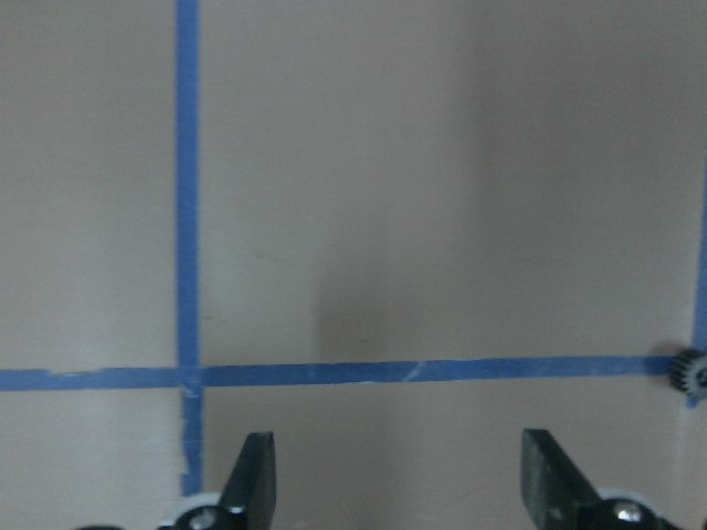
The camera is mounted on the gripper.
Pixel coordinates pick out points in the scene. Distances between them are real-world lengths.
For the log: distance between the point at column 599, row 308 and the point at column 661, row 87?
0.107 m

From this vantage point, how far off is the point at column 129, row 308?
0.235 m

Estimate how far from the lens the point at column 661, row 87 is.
0.238 m

